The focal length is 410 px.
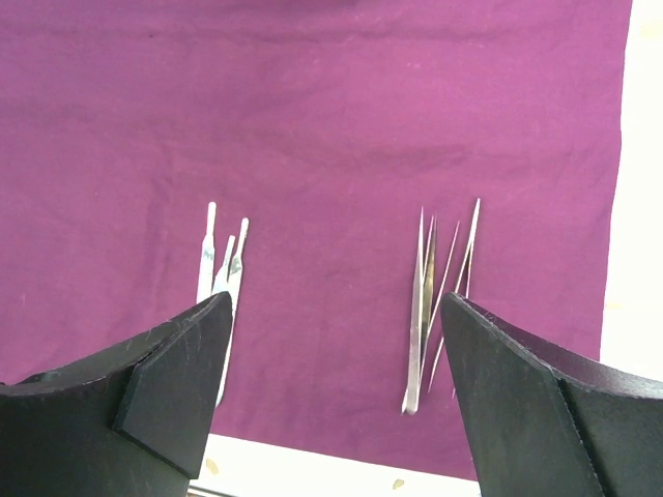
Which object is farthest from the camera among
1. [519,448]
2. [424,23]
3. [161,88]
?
[161,88]

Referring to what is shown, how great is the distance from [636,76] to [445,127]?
0.417ft

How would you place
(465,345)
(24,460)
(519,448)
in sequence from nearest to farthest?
1. (24,460)
2. (519,448)
3. (465,345)

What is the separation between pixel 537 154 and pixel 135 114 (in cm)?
29.1

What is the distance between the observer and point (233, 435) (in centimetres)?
28.3

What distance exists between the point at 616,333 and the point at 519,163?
125 millimetres

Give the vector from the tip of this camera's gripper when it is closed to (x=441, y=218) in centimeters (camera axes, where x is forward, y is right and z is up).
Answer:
(12.4, 7.0, 4.2)

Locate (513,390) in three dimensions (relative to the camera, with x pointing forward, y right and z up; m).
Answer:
(0.088, 0.038, -0.030)

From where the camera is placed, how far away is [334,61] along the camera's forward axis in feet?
0.948

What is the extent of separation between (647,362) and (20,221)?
0.457 meters

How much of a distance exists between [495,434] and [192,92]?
300 millimetres

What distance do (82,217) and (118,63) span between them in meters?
0.122

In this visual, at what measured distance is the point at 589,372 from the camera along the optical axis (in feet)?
0.251

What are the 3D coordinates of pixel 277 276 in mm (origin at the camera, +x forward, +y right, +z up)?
(285, -44, -15)

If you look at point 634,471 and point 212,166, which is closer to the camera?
point 634,471

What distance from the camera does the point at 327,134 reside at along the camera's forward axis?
286 mm

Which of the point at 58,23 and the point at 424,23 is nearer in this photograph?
the point at 424,23

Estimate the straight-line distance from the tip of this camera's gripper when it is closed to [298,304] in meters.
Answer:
0.137

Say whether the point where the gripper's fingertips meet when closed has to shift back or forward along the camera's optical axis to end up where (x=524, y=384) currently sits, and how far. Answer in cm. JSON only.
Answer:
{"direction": "back", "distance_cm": 6.7}

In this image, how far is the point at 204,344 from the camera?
0.118 meters

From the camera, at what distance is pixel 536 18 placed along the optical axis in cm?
27.3

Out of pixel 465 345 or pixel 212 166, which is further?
pixel 212 166

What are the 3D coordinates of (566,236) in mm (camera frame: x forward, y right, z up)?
(263, 147, 12)

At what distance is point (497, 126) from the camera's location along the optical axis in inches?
10.70

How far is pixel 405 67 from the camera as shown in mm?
282

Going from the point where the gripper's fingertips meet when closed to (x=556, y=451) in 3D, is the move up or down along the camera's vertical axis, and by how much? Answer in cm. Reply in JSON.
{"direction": "down", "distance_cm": 1.7}

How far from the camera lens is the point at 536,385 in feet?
0.255
